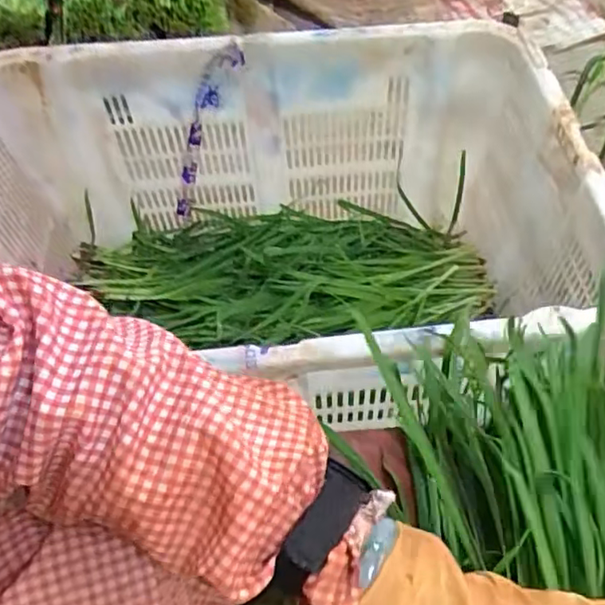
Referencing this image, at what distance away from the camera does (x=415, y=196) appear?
3.191 ft

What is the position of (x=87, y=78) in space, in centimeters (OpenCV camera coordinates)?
(-27.2, -28.2, 82.0)

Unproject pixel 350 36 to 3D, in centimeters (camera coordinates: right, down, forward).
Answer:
(6.2, -32.9, 78.2)

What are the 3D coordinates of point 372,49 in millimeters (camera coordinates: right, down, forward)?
(91, -317, 787)

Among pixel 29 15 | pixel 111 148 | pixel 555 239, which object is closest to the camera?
pixel 555 239

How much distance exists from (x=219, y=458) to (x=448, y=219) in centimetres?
79.5

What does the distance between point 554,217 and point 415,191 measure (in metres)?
0.303

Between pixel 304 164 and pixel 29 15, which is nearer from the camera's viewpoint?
pixel 304 164

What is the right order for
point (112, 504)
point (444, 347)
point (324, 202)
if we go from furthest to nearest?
point (324, 202)
point (444, 347)
point (112, 504)

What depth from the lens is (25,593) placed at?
293mm

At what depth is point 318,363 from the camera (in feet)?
1.633

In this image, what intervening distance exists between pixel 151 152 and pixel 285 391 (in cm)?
66.5

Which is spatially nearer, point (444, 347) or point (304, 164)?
point (444, 347)

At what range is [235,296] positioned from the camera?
903mm

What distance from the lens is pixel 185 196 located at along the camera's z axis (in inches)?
38.05

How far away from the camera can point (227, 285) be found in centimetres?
91.3

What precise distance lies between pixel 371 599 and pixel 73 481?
14.8cm

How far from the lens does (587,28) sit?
4.678 feet

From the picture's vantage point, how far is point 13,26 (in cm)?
134.7

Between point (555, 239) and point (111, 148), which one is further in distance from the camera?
point (111, 148)

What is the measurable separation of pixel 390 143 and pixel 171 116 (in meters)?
0.313

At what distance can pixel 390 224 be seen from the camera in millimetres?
994

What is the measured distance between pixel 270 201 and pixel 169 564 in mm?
754
